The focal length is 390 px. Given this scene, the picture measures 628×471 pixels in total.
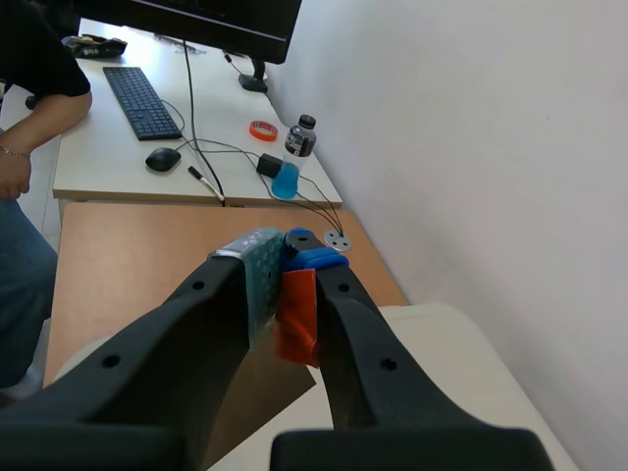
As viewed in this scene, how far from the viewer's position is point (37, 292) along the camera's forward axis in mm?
899

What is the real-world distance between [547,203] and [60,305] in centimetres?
81.0

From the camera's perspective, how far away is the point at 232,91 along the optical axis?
1.358m

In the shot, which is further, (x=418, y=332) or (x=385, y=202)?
(x=385, y=202)

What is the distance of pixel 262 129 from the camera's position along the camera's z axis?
1207mm

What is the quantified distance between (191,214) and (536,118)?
70.2 centimetres

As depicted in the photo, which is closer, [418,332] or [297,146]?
[418,332]

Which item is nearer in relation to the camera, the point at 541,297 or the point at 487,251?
the point at 541,297

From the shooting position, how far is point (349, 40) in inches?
42.58

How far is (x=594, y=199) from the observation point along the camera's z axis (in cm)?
55.2

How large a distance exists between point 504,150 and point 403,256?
0.337 m

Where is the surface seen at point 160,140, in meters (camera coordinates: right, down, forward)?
(-0.421, -0.244, 1.008)

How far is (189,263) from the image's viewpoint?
769mm

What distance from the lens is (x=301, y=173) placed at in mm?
1119

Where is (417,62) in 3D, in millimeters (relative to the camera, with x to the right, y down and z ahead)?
(218, -383, 854)

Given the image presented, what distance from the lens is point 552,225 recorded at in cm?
60.5

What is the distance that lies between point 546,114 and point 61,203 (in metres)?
0.917
